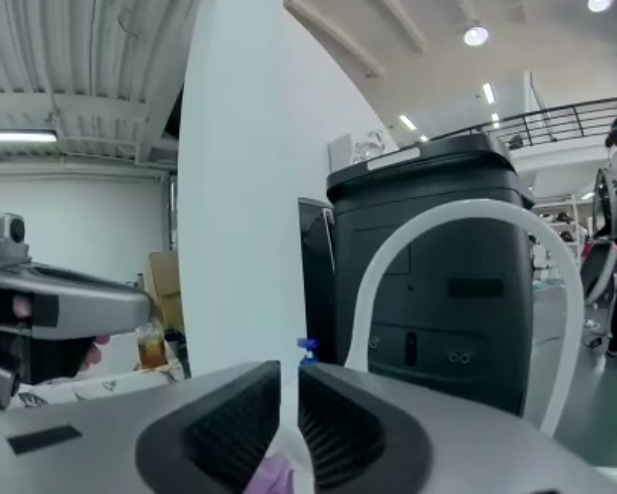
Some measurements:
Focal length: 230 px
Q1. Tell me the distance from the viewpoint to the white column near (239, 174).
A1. Approximately 44.6 cm.

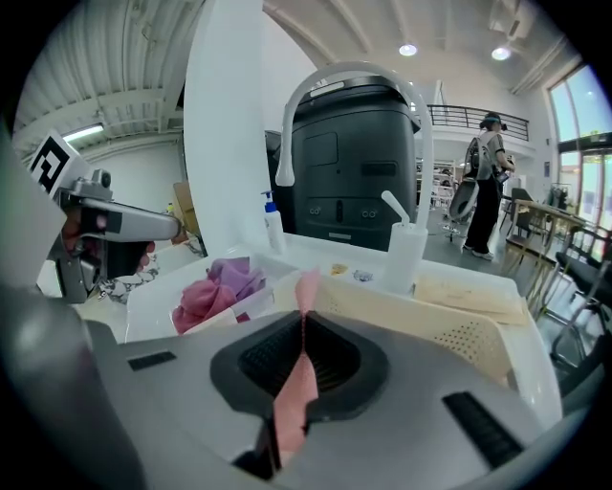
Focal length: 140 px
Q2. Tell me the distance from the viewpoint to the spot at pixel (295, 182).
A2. Approximately 63.7 cm.

